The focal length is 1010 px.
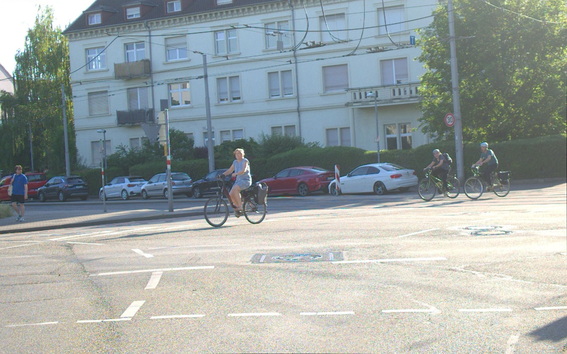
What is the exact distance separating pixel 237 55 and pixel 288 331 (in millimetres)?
66690

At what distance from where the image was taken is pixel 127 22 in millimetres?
79333

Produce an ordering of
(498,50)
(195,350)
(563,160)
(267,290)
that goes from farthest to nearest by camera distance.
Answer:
1. (498,50)
2. (563,160)
3. (267,290)
4. (195,350)

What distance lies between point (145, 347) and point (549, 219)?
12.8 m

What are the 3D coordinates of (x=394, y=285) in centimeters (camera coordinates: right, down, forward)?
(126, 124, 1127)

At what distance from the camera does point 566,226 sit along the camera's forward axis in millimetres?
17674

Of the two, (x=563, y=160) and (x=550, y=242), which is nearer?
(x=550, y=242)

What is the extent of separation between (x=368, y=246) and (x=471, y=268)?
2962 mm

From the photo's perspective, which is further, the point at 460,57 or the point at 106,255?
the point at 460,57

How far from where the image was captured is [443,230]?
17571mm

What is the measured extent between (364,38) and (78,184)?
21.6 m

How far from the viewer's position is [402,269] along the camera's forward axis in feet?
40.9

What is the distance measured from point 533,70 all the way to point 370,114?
17324 millimetres

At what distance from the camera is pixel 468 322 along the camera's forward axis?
895cm

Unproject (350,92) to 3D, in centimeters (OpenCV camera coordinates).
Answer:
(478, -555, 7005)

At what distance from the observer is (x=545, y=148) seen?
4336 cm

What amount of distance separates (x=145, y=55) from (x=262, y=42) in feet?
35.3

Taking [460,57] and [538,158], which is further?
[460,57]

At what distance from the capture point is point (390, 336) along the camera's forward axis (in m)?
8.32

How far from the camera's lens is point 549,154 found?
4326 centimetres

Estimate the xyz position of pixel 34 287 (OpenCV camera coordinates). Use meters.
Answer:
(-3.04, 1.39, 12.45)

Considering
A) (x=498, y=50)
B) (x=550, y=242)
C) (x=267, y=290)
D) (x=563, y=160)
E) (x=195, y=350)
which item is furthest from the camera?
(x=498, y=50)

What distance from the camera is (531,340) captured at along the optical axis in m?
8.08
